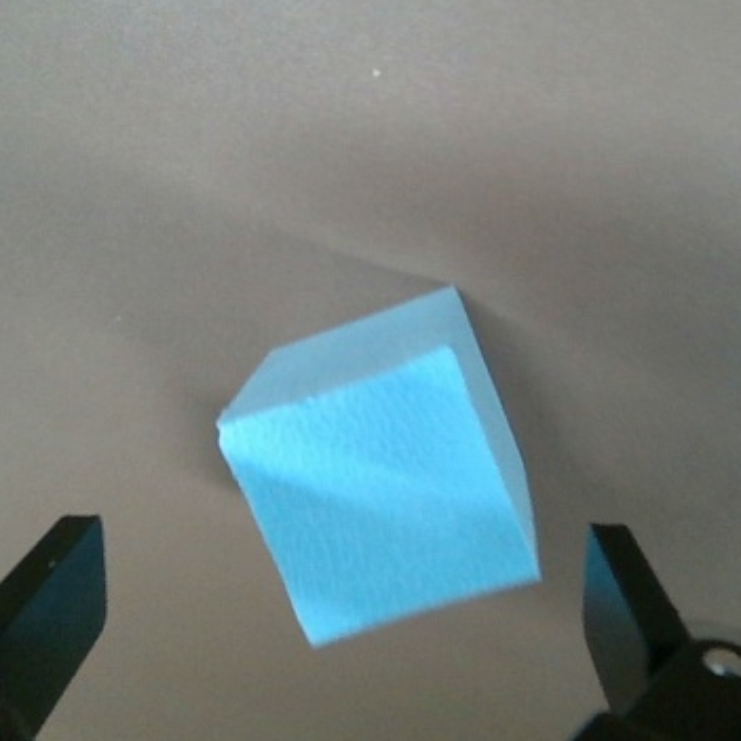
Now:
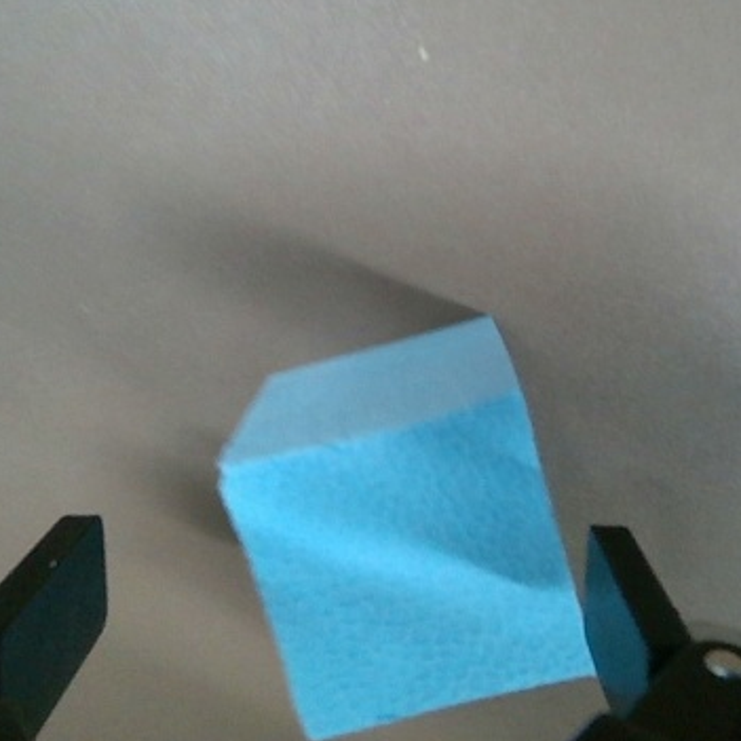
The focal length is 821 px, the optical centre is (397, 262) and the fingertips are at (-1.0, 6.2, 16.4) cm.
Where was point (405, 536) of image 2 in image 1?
[372, 473]
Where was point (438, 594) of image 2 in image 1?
[403, 519]
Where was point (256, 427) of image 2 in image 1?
[242, 393]
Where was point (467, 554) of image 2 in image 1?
[425, 485]
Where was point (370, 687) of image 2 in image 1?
[355, 598]
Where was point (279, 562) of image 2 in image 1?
[270, 501]
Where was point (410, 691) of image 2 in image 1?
[387, 600]
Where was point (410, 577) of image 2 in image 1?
[379, 506]
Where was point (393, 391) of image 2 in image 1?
[359, 354]
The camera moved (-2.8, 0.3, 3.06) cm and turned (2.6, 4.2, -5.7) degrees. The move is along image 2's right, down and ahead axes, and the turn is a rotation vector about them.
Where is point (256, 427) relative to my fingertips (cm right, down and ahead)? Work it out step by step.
Same point in image 1: (242, 393)
Lens distortion: small
Without the rotation = (242, 393) rotated by (-2.6, -4.2, 5.7) degrees = (163, 415)
Disparity in x = 163 - 256 = -93 px
Pixels from centre = 163 - 397 = -234 px
Depth = (focal length * move right - pixels from centre * move ahead) / disparity = (821 * (-2.8) - (-234) * 3.06) / (-93) = (-2298.8 - (-716.04)) / (-93) = -1582.76 / (-93) = 17.0 cm
Right of the camera = (x - centre x) * depth / focal length = (256 - 397) * 17.0 / 821 = -2.9 cm
Down from the camera = (y - centre y) * depth / focal length = (427 - 262) * 17.0 / 821 = 3.4 cm
Offset = (right, down, depth) - fingertips = (-2.9, 3.4, 17.0) - (-1.0, 6.2, 16.4) = (-1.9, -2.8, 0.6) cm
Between the fingers? no
